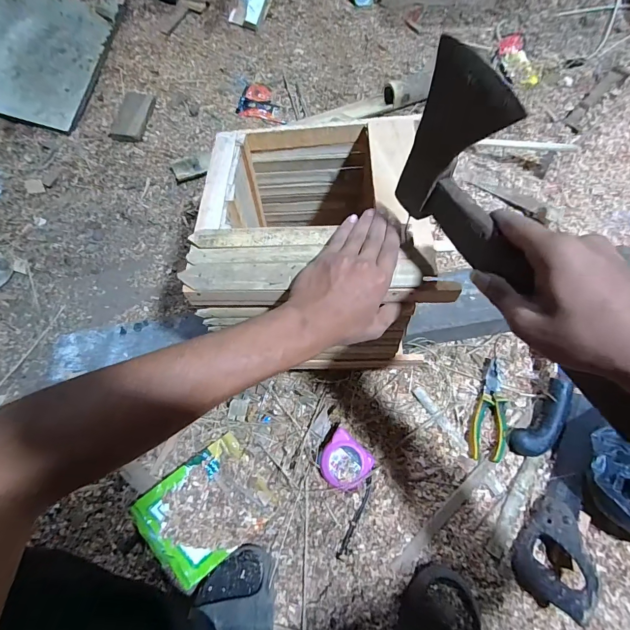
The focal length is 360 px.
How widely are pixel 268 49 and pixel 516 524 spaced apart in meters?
1.276

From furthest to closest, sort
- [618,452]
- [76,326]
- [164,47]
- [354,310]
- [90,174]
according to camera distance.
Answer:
[164,47] > [90,174] > [76,326] > [618,452] > [354,310]

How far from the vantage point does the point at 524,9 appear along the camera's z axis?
1.118m

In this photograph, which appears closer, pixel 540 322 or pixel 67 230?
pixel 540 322

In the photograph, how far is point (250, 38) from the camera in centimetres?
105.2

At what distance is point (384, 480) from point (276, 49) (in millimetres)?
1160

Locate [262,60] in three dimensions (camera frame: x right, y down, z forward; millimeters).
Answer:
(-150, -724, 1029)

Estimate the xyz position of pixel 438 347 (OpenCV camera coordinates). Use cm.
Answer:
(22.6, 5.9, 66.2)

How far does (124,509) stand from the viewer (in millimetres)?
565

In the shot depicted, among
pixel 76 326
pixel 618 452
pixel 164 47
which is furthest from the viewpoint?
pixel 164 47

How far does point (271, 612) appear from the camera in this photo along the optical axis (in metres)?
0.496

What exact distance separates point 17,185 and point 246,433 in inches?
29.38

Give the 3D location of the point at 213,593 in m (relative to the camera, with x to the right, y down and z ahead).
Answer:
(-0.142, 0.389, 0.505)

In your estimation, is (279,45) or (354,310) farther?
(279,45)

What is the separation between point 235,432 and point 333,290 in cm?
38.9

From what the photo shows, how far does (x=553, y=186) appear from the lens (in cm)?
85.6

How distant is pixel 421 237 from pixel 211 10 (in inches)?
44.16

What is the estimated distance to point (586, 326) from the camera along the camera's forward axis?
0.684 feet

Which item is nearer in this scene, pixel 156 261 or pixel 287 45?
pixel 156 261

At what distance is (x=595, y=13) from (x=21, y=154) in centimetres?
164.1

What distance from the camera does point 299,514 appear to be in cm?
56.8

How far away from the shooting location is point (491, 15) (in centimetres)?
111.6

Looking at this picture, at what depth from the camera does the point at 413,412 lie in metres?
0.621
